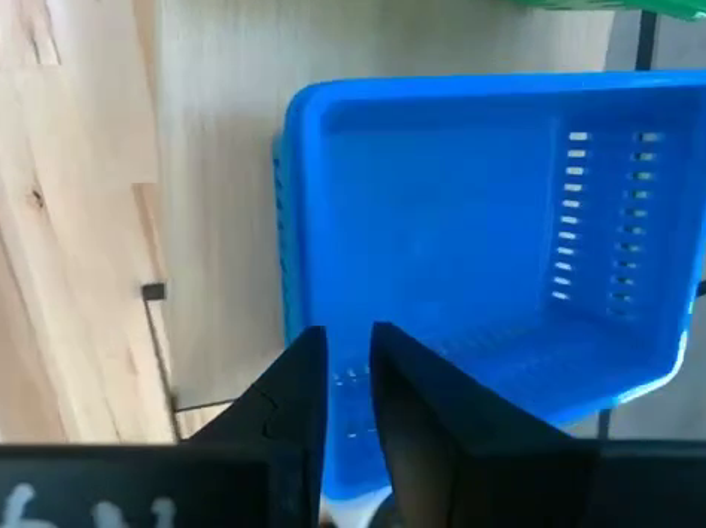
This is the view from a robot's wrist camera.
the blue basket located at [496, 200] distance (gripper tips): 13.6 centimeters.
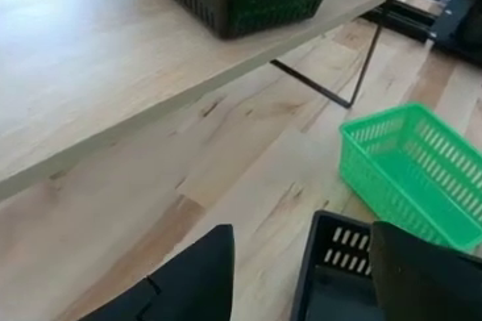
the green basket located at [432, 186] distance (gripper tips): 37.4 centimeters.
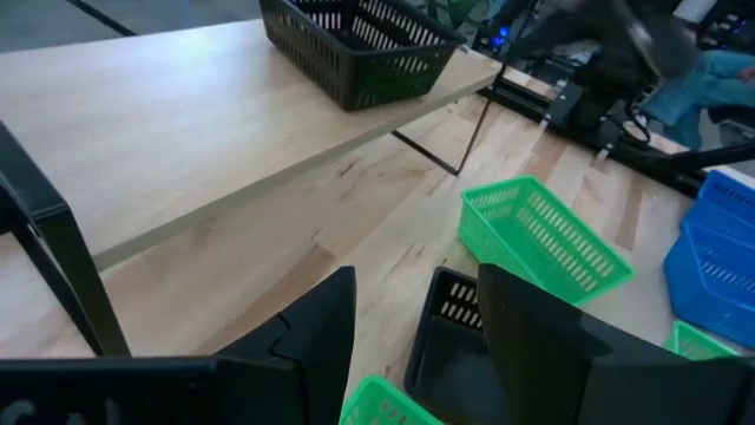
the green basket located at [523, 231] distance (gripper tips): 38.6 centimeters.
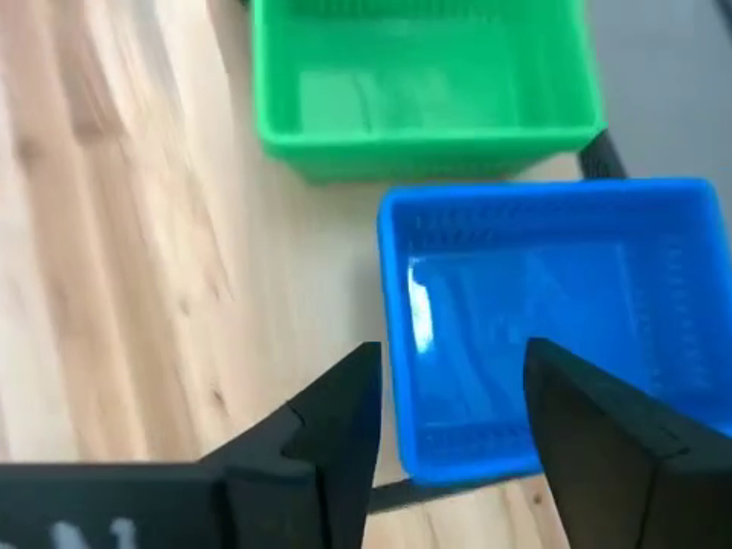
the green basket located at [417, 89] distance (gripper tips): 36.0 centimeters.
